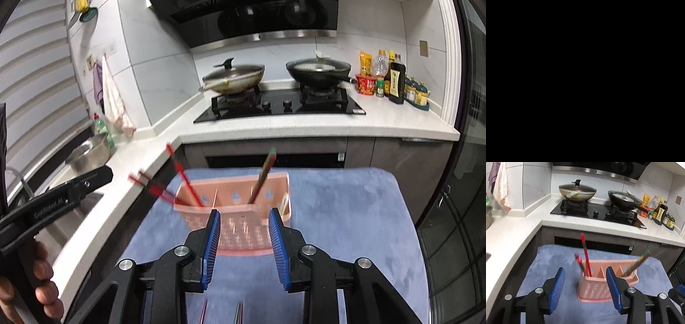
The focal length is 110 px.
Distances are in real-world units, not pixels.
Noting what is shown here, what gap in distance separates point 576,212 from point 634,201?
21.16 inches

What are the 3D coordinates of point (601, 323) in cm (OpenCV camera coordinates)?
(5.1, 25.9, 28.0)

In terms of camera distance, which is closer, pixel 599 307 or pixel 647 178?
pixel 599 307

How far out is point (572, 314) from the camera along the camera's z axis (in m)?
0.296

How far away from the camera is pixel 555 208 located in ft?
2.687

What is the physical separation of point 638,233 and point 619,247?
173mm

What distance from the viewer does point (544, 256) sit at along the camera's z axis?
0.483 meters

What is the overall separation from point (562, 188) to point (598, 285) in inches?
29.77

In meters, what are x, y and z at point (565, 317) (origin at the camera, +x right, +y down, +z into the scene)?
(-0.062, 0.236, 0.286)

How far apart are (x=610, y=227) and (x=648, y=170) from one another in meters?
0.940

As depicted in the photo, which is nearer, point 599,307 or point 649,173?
point 599,307

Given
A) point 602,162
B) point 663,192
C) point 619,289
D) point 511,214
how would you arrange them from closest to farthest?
point 619,289
point 511,214
point 602,162
point 663,192

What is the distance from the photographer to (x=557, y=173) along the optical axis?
97.7 cm

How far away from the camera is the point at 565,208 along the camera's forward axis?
841 mm

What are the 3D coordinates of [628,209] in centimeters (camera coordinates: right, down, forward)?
(37.3, -28.6, 85.3)

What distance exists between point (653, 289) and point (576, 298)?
1.127 feet

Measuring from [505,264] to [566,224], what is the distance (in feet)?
1.443

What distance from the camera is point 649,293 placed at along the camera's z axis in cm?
38.1

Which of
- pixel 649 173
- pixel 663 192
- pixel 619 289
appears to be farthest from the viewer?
pixel 663 192

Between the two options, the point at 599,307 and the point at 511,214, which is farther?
the point at 511,214

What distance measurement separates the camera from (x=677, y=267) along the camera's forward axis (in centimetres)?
91.9

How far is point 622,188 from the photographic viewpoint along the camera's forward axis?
3.449 ft

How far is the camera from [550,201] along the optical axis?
3.274 ft
